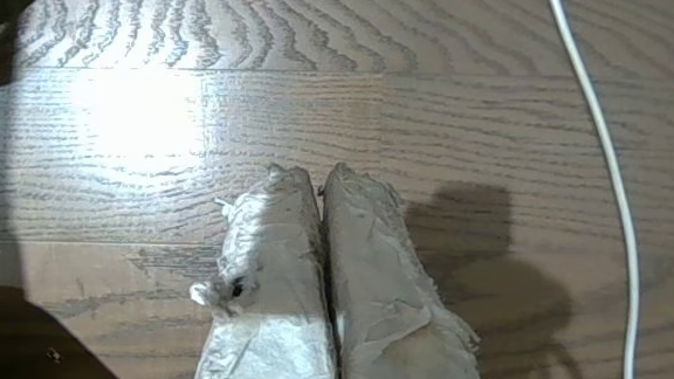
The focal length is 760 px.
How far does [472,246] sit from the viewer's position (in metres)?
0.607

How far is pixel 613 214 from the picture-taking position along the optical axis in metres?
0.612

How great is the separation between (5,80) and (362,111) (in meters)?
0.276

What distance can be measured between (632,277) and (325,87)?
28.3 cm

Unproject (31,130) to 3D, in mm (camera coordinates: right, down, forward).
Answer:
(-239, -46, 568)

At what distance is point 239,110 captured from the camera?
58.3 cm

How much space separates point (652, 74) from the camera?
60.4cm

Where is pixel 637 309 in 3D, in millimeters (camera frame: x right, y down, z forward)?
(235, 96, 619)

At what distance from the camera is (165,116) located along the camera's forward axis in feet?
1.897

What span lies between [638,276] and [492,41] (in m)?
0.218

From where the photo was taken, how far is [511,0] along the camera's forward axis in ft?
1.946

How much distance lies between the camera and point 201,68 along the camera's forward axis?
57.8 centimetres

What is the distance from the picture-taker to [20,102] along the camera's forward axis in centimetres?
56.5

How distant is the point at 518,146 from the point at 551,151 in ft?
0.083

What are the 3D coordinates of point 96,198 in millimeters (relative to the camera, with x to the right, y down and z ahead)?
(-190, 7, 578)

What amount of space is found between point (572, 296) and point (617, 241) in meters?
0.055

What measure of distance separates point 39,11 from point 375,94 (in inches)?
10.38

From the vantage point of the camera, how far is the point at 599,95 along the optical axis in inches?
23.69
